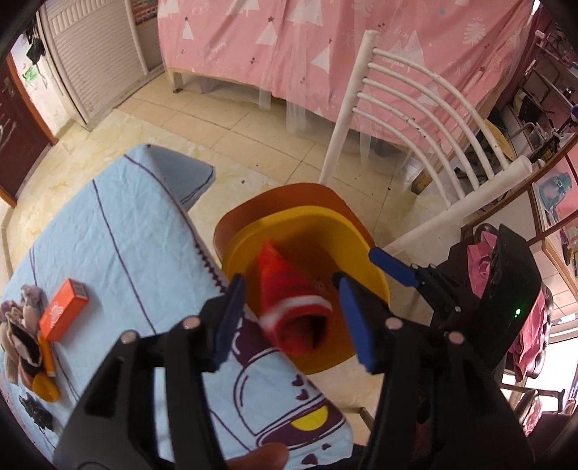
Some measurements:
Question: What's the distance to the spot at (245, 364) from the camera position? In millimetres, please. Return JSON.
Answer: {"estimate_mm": 150}

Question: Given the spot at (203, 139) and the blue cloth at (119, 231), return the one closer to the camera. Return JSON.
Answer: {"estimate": "blue cloth at (119, 231)"}

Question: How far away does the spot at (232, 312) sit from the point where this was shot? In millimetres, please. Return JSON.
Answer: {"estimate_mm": 94}

